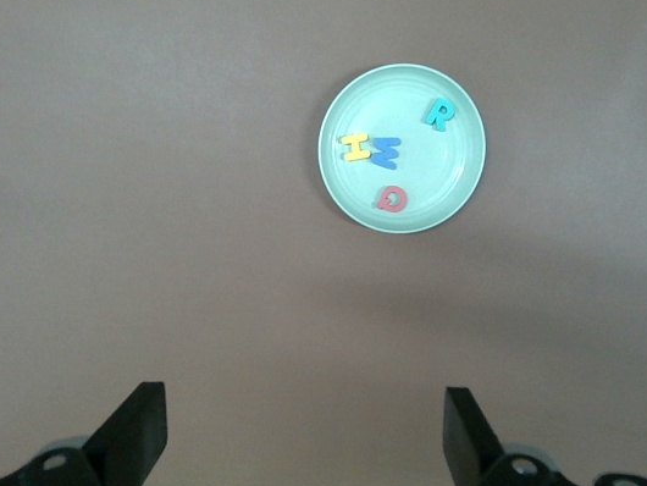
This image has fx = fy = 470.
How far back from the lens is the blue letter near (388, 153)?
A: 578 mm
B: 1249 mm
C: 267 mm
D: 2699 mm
A

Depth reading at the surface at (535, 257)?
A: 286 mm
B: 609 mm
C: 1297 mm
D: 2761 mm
B

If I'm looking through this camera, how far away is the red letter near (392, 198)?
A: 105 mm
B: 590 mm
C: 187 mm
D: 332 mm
B

